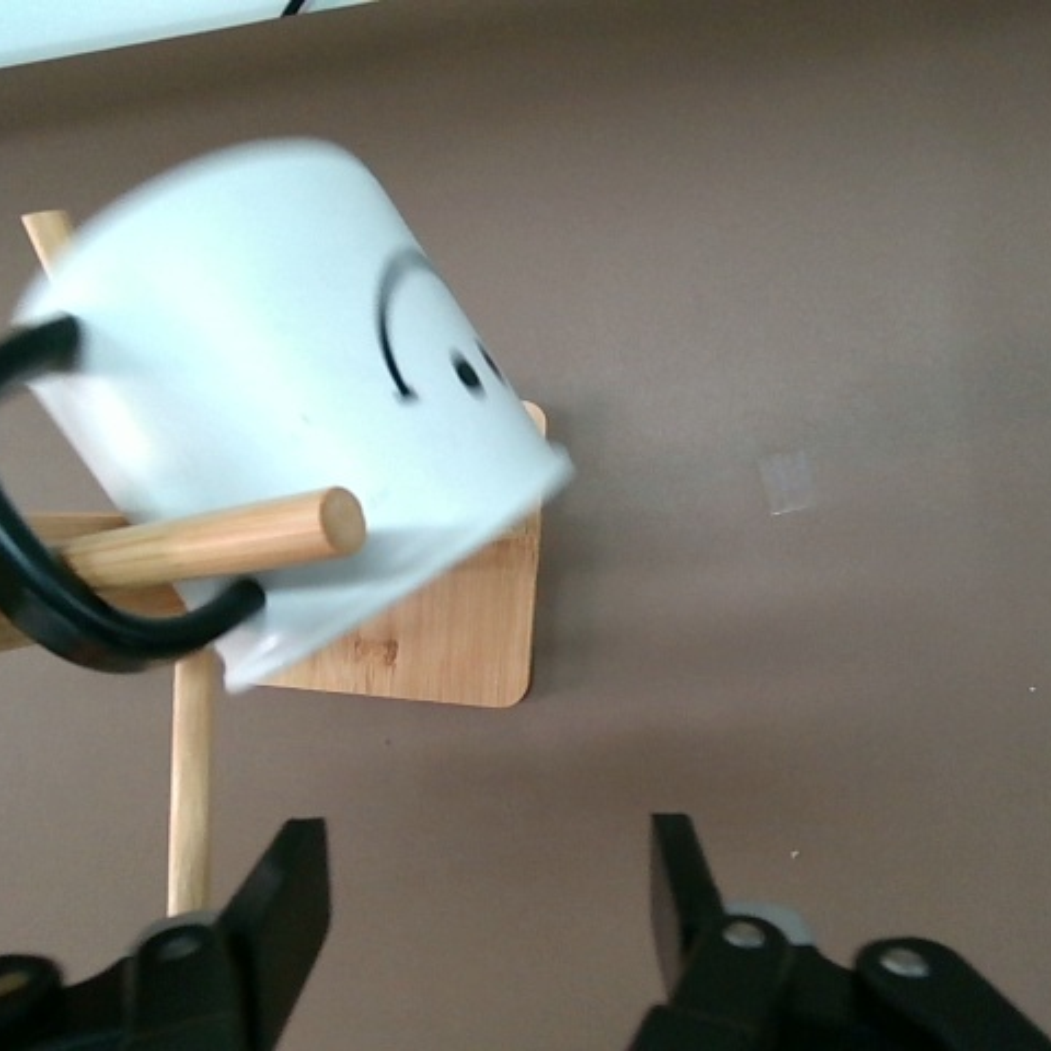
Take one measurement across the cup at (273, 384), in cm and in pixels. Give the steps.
Real span ≈ 8.5 cm
Opposite edges: (142, 187), (412, 591)
Apparent span = √((412 − 142)² + (591 − 187)²) = 486 px
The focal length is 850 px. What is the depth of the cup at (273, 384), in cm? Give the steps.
Distance from the camera = focal length × real span ÷ apparent span = 850 × 8.5 ÷ 486 = 14.9 cm
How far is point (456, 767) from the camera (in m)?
0.46
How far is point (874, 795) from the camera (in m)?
0.44
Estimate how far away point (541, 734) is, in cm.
45.3
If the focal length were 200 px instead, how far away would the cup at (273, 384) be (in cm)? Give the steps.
Distance from the camera = focal length × real span ÷ apparent span = 200 × 8.5 ÷ 486 = 3.5 cm
